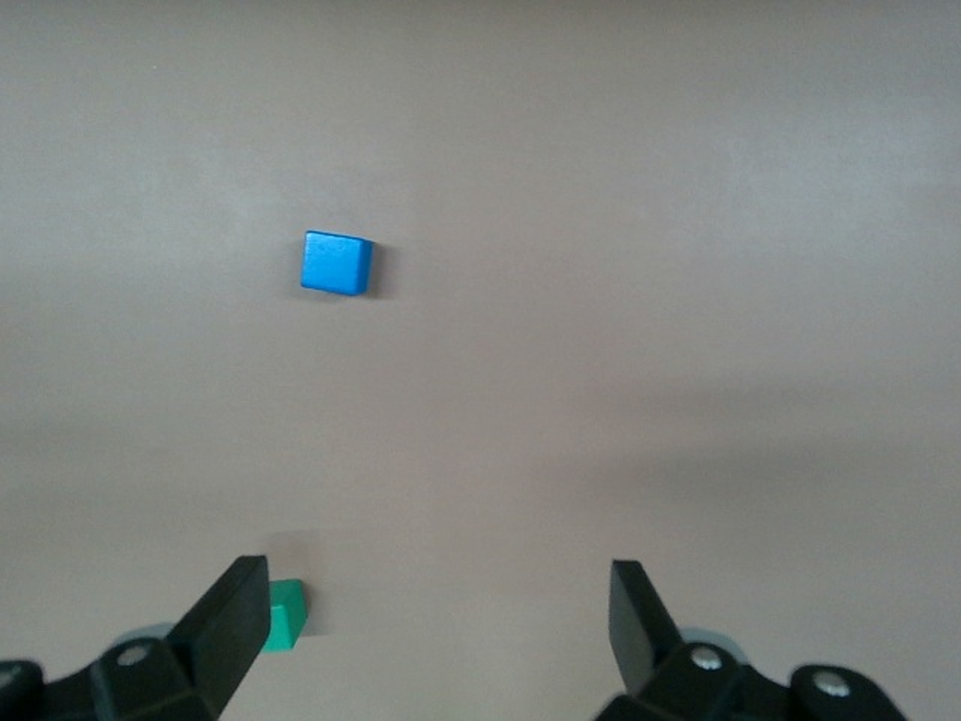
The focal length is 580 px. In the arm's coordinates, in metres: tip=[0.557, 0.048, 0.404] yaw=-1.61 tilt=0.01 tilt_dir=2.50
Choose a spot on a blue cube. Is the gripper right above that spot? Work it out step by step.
Blue cube: pixel (337, 265)
Where the gripper would land: (471, 371)
Gap right in the picture ≈ -0.113 m
Gap up in the picture ≈ 0.102 m
Picture right, in the arm's axes = (cos(yaw), sin(yaw)) = (cos(-1.61), sin(-1.61)) = (-0.039, -0.999)
Picture up, in the arm's axes = (-sin(yaw), cos(yaw)) = (0.999, -0.039)
Move = gap right * picture right + gap up * picture up = -0.113 * (-0.039, -0.999) + 0.102 * (0.999, -0.039) = (0.106, 0.109) m
Goal = tip + move = (0.557, 0.048) + (0.106, 0.109) = (0.663, 0.157) m
Length of the move = sqrt(0.106^2 + 0.109^2) = 0.152 m
Lined up (within 0.02 m)? 0.152 >= 0.02, so no
